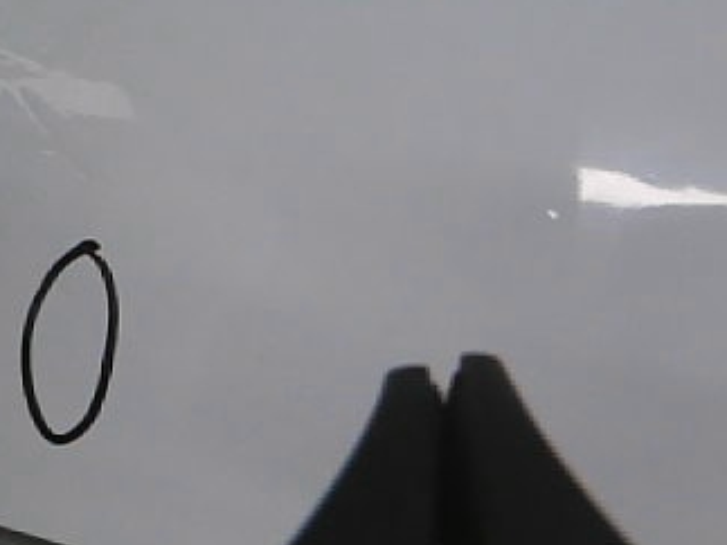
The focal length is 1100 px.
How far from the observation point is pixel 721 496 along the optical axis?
30.0 centimetres

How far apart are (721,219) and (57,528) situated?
22.3cm

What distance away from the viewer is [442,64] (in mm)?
313

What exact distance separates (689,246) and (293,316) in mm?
117

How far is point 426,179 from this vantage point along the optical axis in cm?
31.8

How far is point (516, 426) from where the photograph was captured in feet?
0.32

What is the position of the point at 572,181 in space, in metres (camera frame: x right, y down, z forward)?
(0.059, -0.025, 0.304)

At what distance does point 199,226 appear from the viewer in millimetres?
341

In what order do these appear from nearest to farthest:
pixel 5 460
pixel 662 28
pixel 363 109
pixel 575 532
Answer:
pixel 575 532
pixel 662 28
pixel 363 109
pixel 5 460

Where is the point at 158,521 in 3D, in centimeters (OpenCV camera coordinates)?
(-6.1, 7.4, 35.4)

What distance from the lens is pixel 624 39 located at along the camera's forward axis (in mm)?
296

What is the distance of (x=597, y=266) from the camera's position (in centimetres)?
30.4

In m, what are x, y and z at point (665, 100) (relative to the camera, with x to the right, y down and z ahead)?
(0.083, -0.047, 0.294)

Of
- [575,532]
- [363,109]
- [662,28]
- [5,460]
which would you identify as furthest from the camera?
[5,460]

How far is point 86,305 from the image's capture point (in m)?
0.35

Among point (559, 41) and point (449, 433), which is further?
point (559, 41)

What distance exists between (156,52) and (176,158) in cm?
3.4

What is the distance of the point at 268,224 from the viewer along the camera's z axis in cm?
33.4

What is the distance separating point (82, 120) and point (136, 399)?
8.8 cm

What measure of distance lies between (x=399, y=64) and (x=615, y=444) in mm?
124

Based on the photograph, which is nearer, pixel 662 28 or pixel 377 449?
pixel 377 449

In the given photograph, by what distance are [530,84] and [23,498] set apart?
204 millimetres

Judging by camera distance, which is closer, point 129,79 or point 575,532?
point 575,532
